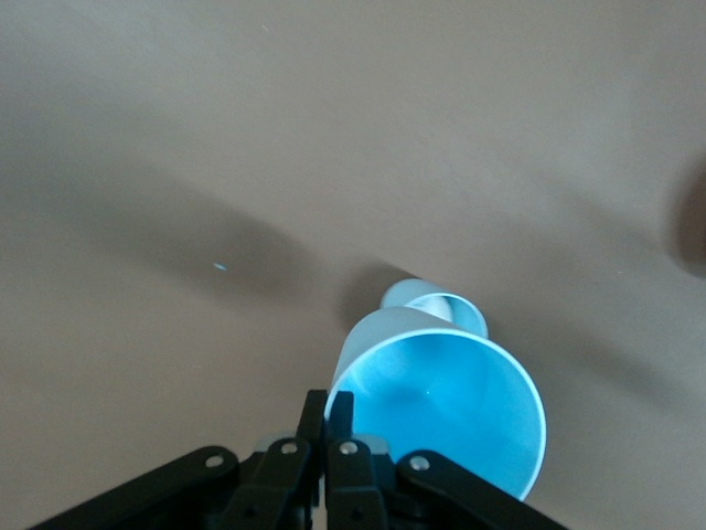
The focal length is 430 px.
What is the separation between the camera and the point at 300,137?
1.143ft

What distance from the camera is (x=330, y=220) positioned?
0.367m

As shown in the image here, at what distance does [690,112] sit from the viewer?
1.254 feet

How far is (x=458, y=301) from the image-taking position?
374 millimetres

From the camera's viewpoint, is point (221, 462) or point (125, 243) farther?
point (125, 243)

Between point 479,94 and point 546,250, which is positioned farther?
point 546,250

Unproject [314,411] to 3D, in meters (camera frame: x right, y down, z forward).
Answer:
(-0.014, 0.048, 0.144)

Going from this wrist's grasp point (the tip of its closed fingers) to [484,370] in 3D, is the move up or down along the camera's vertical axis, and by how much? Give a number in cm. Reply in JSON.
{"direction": "up", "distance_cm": 1.9}

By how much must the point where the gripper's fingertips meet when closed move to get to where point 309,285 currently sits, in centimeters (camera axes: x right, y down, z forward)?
(-3.1, -4.8, 21.4)

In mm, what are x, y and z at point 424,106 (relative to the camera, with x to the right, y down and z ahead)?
(56, -135, 354)

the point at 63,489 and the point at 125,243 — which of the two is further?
the point at 63,489

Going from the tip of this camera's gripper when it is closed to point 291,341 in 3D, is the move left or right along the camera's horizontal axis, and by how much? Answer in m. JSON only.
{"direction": "left", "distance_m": 0.048}

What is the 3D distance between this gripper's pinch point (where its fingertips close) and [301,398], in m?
0.249

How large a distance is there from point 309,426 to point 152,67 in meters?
0.312

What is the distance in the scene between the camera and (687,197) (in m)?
0.401

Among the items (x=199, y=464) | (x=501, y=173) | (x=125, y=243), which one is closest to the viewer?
(x=199, y=464)

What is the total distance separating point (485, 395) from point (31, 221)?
36.5cm

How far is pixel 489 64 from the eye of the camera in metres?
0.352

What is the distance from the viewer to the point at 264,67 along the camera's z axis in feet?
1.092

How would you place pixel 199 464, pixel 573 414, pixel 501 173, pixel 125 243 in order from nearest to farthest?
pixel 199 464 → pixel 125 243 → pixel 501 173 → pixel 573 414

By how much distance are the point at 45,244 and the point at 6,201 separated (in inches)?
1.65

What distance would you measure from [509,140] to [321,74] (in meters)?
0.168

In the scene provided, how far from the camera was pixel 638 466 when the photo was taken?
0.470 m

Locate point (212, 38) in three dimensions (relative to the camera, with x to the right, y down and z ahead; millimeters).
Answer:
(-110, -177, 324)

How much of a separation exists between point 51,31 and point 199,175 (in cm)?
14.1

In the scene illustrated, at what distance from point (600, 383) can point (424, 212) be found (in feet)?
0.867

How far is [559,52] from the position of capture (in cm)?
35.6
